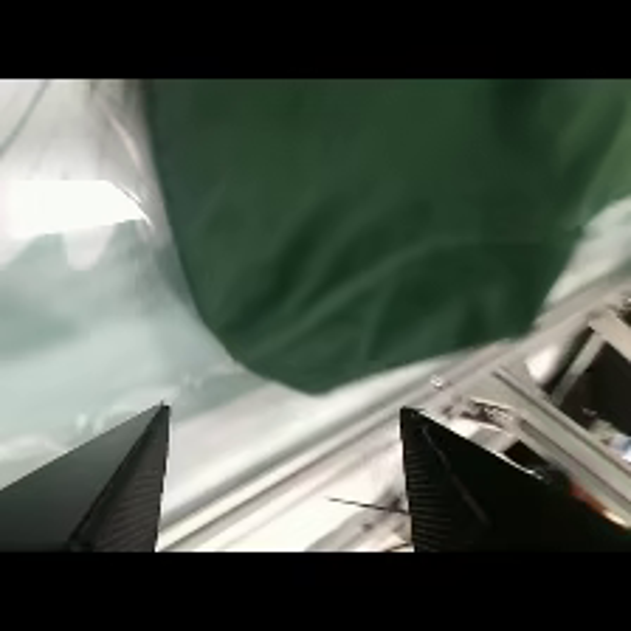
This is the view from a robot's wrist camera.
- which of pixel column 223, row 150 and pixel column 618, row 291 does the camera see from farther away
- Looks like pixel column 618, row 291.
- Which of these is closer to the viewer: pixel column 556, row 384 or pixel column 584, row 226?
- Pixel column 584, row 226 is in front.
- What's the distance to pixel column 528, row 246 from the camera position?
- Close to 351 mm.
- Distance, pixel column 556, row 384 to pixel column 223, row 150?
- My estimate is 508 mm.
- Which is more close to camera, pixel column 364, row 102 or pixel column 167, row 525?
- Going with pixel column 364, row 102.
